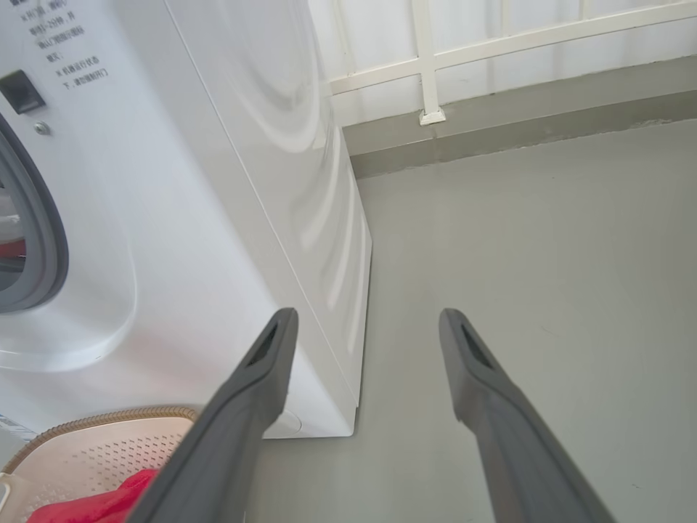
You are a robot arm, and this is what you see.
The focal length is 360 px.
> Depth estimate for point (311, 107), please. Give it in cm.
44.5 centimetres.
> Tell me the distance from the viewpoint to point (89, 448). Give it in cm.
44.8 centimetres.
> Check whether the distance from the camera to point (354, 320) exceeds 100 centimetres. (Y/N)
N.
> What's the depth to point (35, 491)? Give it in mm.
422 millimetres.
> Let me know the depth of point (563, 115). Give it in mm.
830 millimetres.
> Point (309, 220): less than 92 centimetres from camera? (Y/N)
Y.
